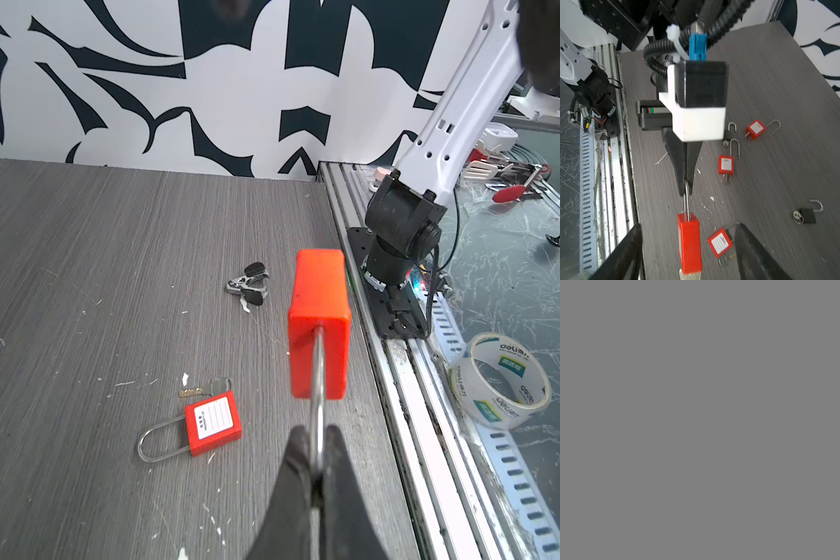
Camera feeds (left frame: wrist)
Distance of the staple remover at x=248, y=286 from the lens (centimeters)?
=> 41.5 centimeters
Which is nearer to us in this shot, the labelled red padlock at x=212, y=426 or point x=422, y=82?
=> the labelled red padlock at x=212, y=426
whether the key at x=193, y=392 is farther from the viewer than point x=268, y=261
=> no
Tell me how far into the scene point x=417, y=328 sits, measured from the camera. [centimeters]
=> 39.6 centimeters
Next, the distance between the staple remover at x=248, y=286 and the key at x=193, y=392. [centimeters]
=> 13.7 centimeters
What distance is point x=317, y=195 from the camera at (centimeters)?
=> 58.7 centimeters
